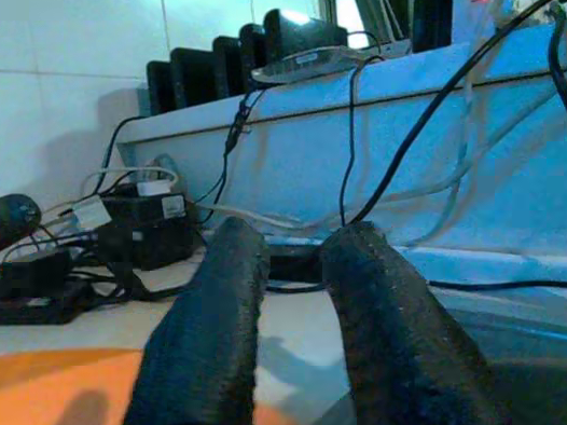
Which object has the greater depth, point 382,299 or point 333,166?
Point 333,166

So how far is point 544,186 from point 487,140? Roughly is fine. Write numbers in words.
Seven centimetres

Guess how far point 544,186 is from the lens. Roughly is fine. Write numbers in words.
Thirty-eight centimetres

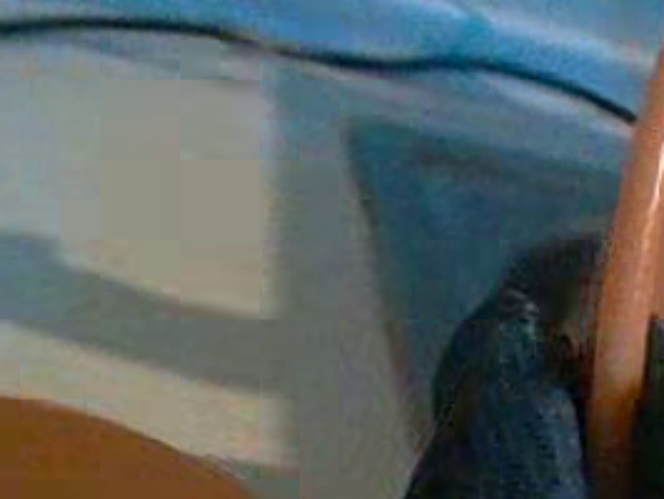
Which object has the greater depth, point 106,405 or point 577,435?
Point 106,405

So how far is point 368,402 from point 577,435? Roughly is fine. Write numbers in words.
Nineteen centimetres

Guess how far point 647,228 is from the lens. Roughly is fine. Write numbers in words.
Eight centimetres

